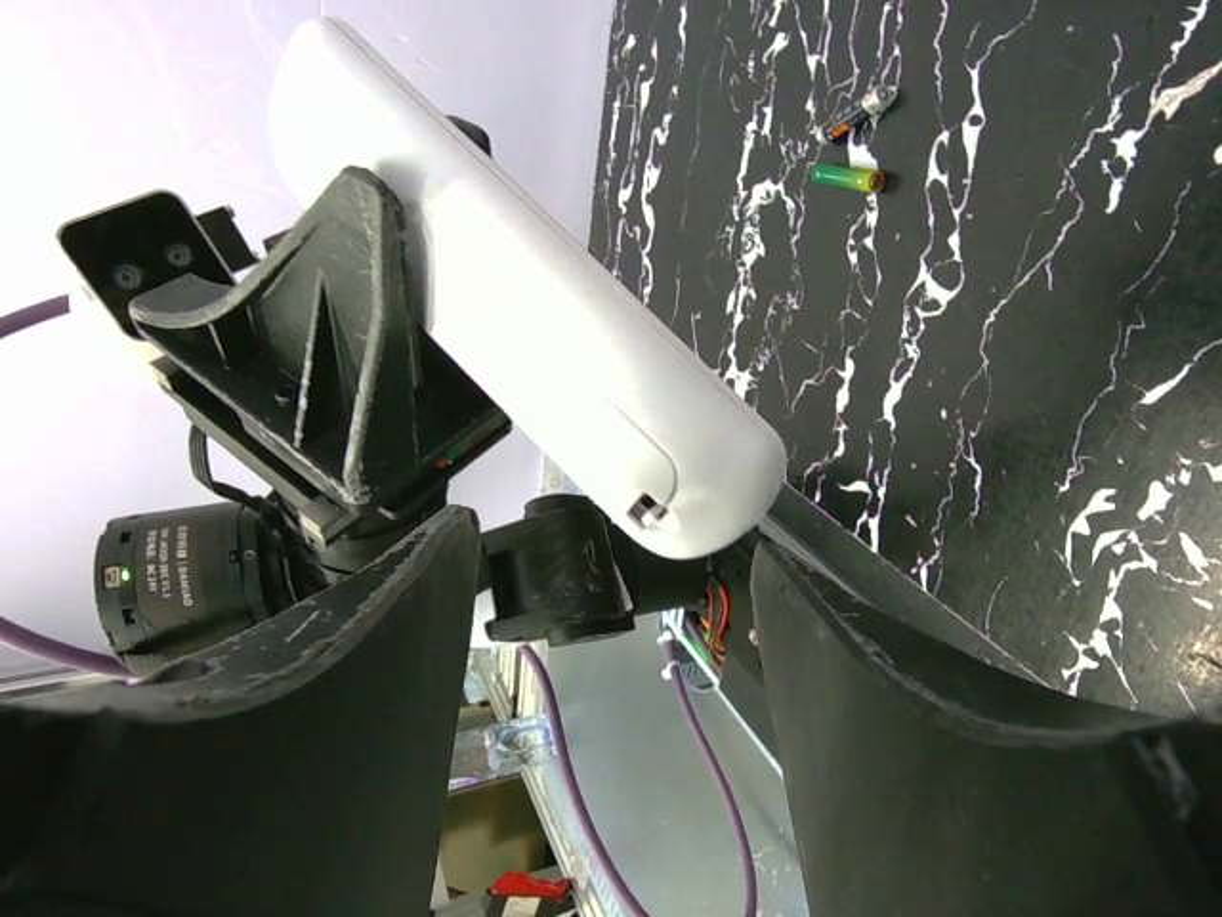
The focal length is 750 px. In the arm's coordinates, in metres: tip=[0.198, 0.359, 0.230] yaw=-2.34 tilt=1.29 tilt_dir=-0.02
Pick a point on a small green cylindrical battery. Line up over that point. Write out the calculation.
Small green cylindrical battery: at (842, 176)
Where the gripper would land: (665, 558)
Error right in the picture ≈ -0.165 m, ignoring height (the point only appears right of the landing spot because of the viewpoint)
Error up in the picture ≈ 0.141 m
Picture right, in the arm's axes = (cos(yaw), sin(yaw)) = (cos(-2.34), sin(-2.34)) = (-0.696, -0.718)
Picture up, in the arm's axes = (-sin(yaw), cos(yaw)) = (0.718, -0.696)
Move = error right * picture right + error up * picture up = -0.165 * (-0.696, -0.718) + 0.141 * (0.718, -0.696) = (0.216, 0.020) m
Target = tip + move = (0.198, 0.359) + (0.216, 0.020) = (0.414, 0.379) m
Distance to move = sqrt(0.216^2 + 0.020^2) = 0.217 m
Lined up already (within 0.02 m)? 0.217 >= 0.02, so no
